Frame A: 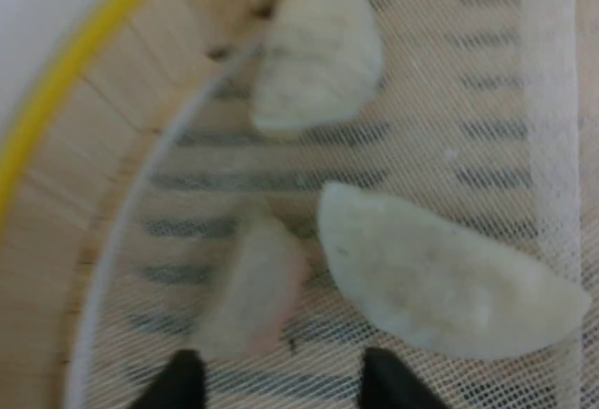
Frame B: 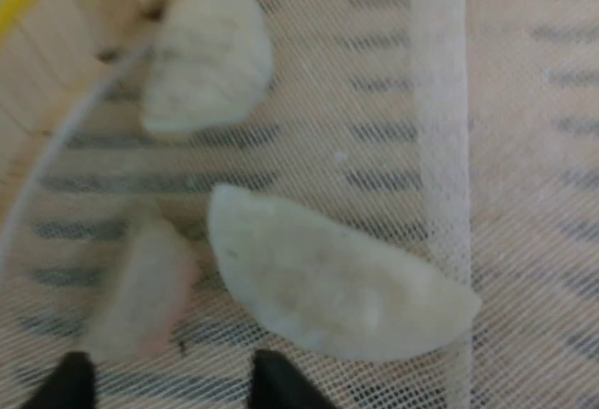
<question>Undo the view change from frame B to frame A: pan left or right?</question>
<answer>right</answer>
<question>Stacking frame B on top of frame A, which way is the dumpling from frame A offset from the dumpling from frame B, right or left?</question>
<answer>right</answer>
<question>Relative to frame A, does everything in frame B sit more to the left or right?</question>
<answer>left</answer>
